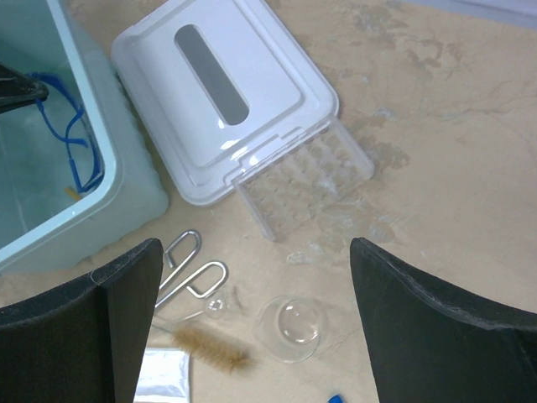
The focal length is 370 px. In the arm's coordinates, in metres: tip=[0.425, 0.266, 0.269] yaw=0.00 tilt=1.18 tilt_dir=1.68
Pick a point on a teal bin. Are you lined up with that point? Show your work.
Teal bin: pixel (7, 224)
Spot straight below the gripper: (319, 282)
Offset right in the image ≈ -0.354 m
Offset up in the image ≈ 0.068 m
Image right, in the arm's axes = (cos(yaw), sin(yaw)) = (cos(0.00), sin(0.00)) = (1.000, 0.000)
Image up, in the arm's axes = (-sin(yaw), cos(yaw)) = (0.000, 1.000)
Move = offset right * image right + offset up * image up = -0.354 * (1.000, 0.000) + 0.068 * (0.000, 1.000) = (-0.354, 0.068) m
Goal = tip + move = (0.425, 0.266) + (-0.354, 0.068) = (0.071, 0.334) m
Distance to move = sqrt((-0.354)^2 + 0.068^2) = 0.360 m
Lined up (within 0.02 m)? 0.360 >= 0.02, so no
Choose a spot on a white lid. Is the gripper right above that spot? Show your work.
White lid: pixel (233, 96)
Spot straight below the gripper: (319, 282)
Offset right in the image ≈ -0.091 m
Offset up in the image ≈ 0.222 m
Image right, in the arm's axes = (cos(yaw), sin(yaw)) = (cos(0.00), sin(0.00)) = (1.000, 0.000)
Image up, in the arm's axes = (-sin(yaw), cos(yaw)) = (0.000, 1.000)
Move = offset right * image right + offset up * image up = -0.091 * (1.000, 0.000) + 0.222 * (0.000, 1.000) = (-0.091, 0.222) m
Goal = tip + move = (0.425, 0.266) + (-0.091, 0.222) = (0.334, 0.488) m
Distance to move = sqrt((-0.091)^2 + 0.222^2) = 0.240 m
Lined up (within 0.02 m)? 0.240 >= 0.02, so no
